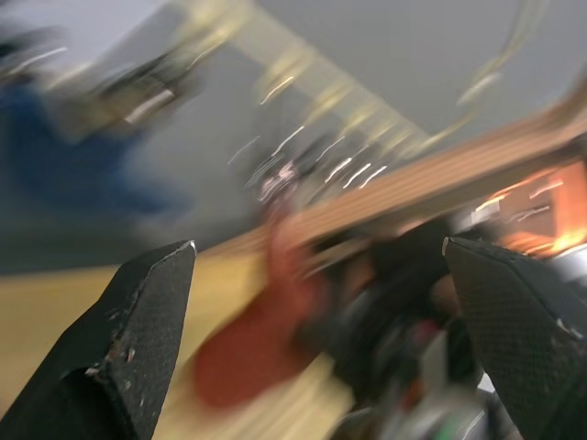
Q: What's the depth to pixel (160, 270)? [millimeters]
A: 80
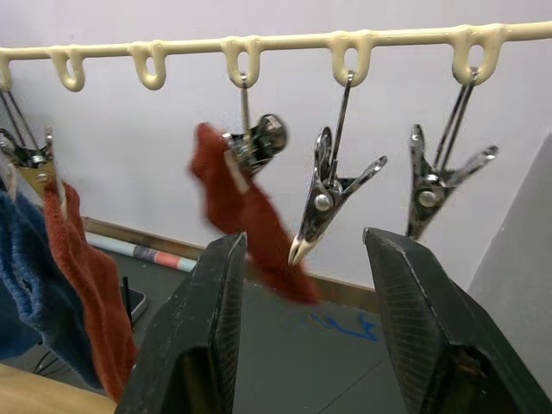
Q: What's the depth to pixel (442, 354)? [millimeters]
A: 61
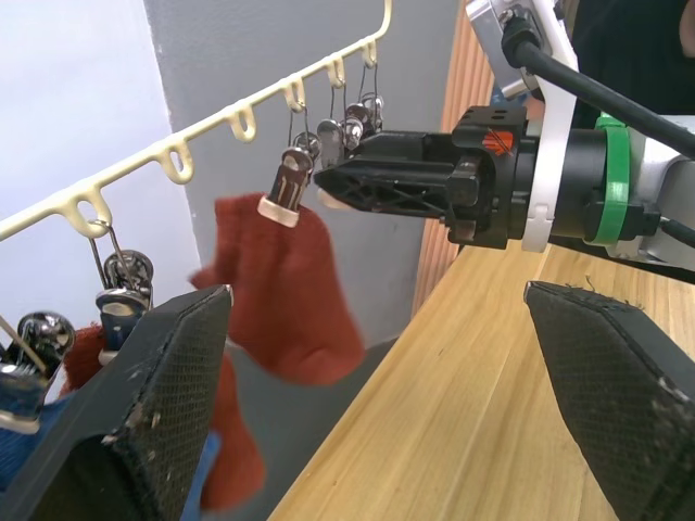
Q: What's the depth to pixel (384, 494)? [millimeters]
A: 304
